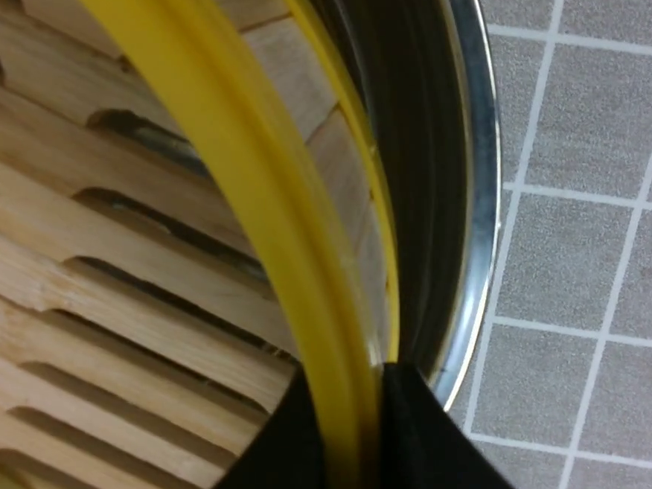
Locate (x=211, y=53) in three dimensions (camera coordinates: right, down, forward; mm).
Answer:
(-12, -21, 73)

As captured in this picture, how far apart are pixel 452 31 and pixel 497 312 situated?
11.0 centimetres

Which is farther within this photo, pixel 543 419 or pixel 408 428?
pixel 543 419

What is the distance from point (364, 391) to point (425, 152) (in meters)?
0.077

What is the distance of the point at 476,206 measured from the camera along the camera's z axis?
15.7 cm

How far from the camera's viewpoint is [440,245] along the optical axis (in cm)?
16.1

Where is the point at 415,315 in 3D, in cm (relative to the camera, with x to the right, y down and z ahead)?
(2.3, 1.8, 16.9)

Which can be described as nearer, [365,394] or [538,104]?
[365,394]

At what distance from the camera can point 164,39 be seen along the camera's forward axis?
71 millimetres

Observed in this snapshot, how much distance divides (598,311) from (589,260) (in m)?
0.018

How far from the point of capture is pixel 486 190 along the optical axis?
0.156m

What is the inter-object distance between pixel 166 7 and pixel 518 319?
180mm

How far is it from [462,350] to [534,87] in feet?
0.274

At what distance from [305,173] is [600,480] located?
8.34 inches

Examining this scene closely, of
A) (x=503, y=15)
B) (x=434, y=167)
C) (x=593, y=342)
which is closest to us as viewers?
(x=434, y=167)

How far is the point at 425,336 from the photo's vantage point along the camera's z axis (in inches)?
6.64

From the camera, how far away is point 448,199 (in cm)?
15.6

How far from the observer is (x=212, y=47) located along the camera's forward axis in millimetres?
73

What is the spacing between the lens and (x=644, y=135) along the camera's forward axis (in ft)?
0.654

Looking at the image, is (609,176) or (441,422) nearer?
(441,422)

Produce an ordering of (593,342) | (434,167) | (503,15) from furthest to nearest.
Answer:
(593,342) > (503,15) > (434,167)

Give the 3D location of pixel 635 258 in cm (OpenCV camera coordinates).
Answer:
(9.9, 0.5, 21.4)

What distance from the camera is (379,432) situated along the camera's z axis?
94mm
